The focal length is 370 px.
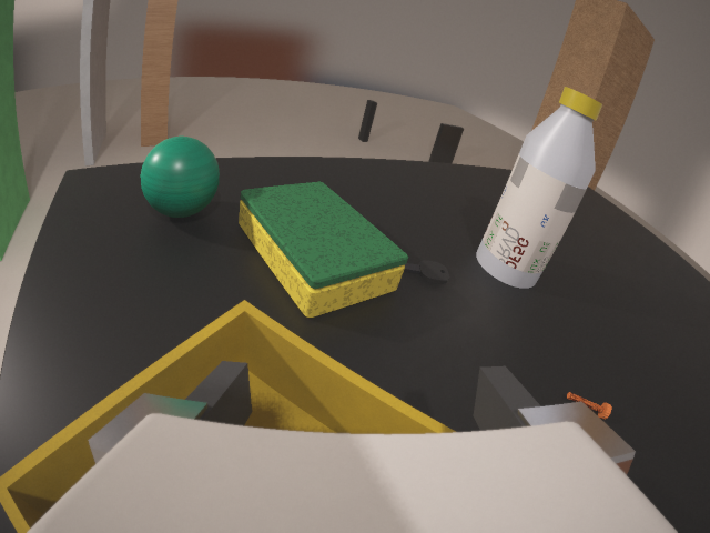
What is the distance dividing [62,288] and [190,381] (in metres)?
0.12

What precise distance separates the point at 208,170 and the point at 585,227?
0.46 m

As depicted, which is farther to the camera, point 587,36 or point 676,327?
point 587,36

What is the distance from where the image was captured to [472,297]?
0.24 m

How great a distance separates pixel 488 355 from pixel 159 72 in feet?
6.93

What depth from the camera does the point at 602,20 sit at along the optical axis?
1.60 m

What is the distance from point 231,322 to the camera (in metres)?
0.13

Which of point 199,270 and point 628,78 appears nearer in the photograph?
point 199,270

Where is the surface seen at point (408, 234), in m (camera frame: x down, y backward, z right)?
(-0.025, -0.292, 0.043)

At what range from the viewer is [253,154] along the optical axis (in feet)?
6.50

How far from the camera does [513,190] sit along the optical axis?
0.24 metres

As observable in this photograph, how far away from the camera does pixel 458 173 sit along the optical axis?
45.8cm

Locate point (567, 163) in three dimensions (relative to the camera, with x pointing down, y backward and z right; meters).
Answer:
(-0.067, -0.207, 0.139)

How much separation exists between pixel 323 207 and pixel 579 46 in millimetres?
2583

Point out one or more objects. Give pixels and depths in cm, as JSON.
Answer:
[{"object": "bolt", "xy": [600, 410], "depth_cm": 17.0}, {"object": "ball", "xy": [180, 177], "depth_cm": 20.6}, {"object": "sponge", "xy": [320, 247], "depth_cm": 20.1}, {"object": "bottle", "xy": [541, 193], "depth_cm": 22.5}]

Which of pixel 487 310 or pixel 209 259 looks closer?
pixel 209 259

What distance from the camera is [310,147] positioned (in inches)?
89.33

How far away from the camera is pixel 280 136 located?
7.684 ft
